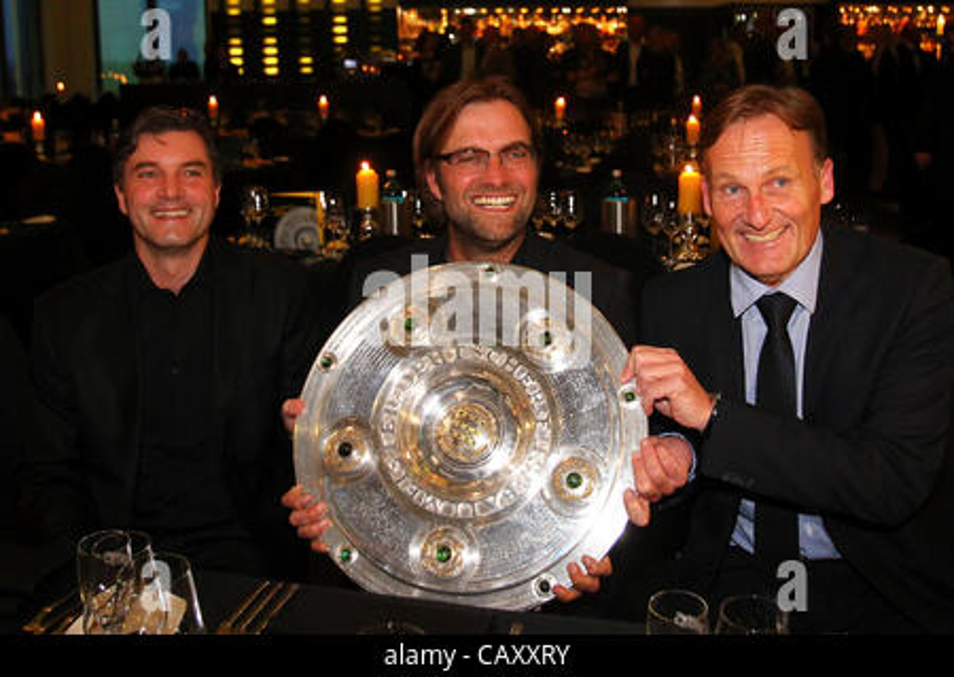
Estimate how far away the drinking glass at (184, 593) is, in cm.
149.2
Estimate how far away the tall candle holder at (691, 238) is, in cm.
449.6
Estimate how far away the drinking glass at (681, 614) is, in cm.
139.6
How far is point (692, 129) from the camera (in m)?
6.691
